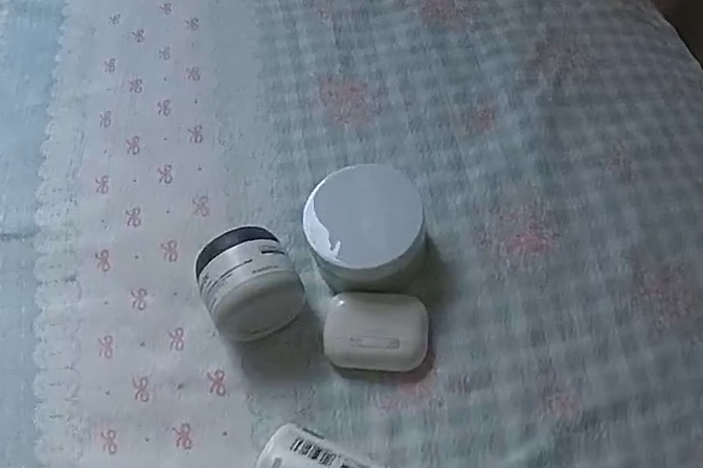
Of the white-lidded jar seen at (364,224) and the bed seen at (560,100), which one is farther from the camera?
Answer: The bed is further.
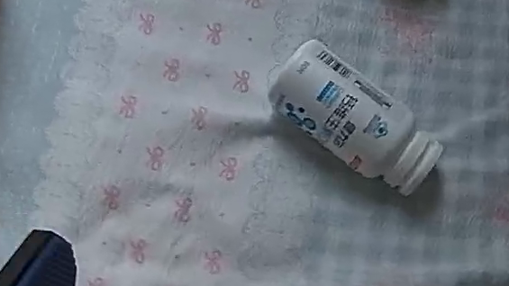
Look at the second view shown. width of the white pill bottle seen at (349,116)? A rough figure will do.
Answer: Maybe 5 cm.
